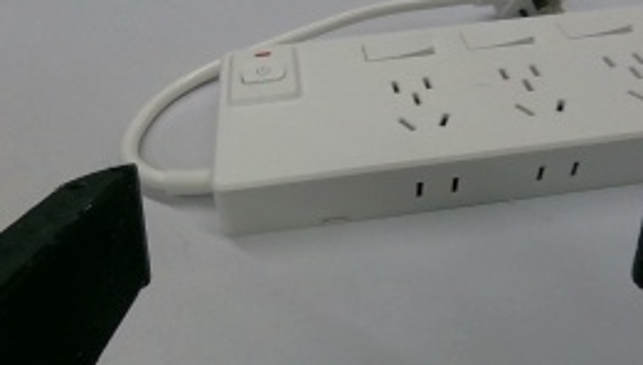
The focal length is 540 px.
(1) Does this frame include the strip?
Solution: yes
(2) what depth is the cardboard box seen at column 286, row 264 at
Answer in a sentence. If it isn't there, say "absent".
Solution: absent
